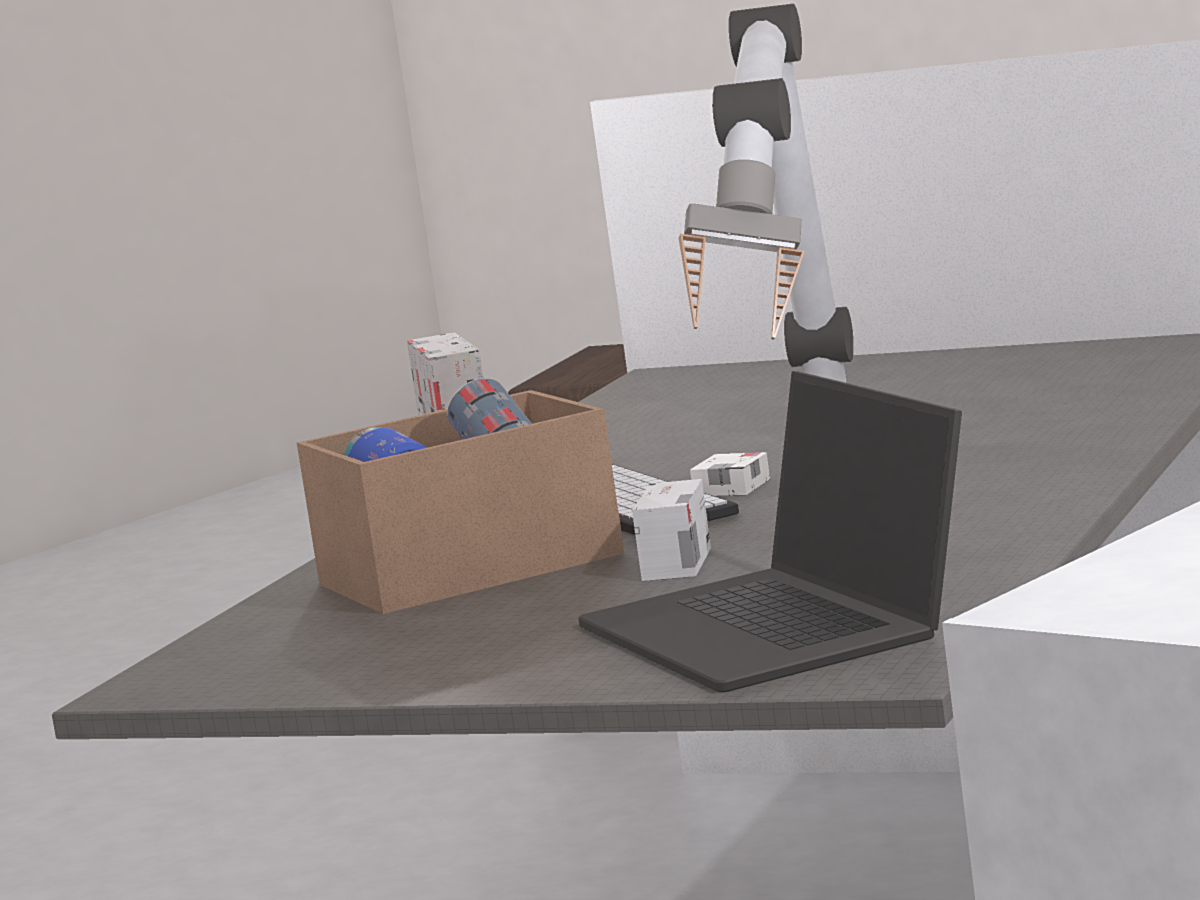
Figure out whether the box seen at (671, 530) or the surface at (938, 398) is nearer the camera.
The box seen at (671, 530).
What's the distance to the surface at (861, 558) from the camera position (centimetres)? Round it. Spell it out.
Three hundred sixteen centimetres.
Give the depth of the laptop seen at (825, 548) relative to the camera. (in centimetres) Round it. Spell it out.
Three hundred twenty-three centimetres.
Okay, the surface at (399, 340) versus the surface at (769, 478): which one's closer to the camera?
The surface at (769, 478).
